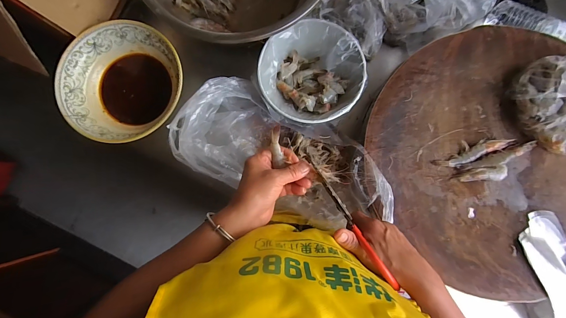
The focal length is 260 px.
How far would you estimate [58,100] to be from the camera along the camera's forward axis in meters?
0.468

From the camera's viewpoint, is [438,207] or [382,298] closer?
[382,298]

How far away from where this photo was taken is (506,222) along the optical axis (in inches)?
17.52

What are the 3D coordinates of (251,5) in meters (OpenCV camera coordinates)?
(-0.067, -0.326, 0.560)

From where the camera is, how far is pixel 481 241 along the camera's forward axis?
0.442 metres

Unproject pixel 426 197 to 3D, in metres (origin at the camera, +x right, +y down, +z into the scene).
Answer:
(0.241, 0.065, 0.444)

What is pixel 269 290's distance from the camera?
214 mm

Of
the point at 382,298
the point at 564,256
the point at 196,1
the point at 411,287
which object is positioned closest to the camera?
the point at 382,298

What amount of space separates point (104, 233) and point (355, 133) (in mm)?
1302

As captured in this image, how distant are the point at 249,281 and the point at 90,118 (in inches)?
18.18

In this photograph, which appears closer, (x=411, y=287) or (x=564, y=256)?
(x=411, y=287)

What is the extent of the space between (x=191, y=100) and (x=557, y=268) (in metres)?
0.657

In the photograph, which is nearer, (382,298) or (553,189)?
(382,298)

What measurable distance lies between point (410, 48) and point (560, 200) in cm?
37.0

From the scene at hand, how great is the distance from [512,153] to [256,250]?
0.456 m

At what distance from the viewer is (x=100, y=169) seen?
4.018 ft

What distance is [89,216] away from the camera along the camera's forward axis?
126.1 cm

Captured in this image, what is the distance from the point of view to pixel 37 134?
3.951 ft

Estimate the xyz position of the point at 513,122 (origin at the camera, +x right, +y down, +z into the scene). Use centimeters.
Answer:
(39.5, -6.2, 45.2)

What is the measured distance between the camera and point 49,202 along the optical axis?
4.118ft

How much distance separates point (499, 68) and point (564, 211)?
263mm

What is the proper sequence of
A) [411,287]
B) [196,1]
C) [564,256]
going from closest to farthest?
1. [411,287]
2. [564,256]
3. [196,1]

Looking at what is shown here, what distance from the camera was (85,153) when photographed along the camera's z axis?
1.207 meters
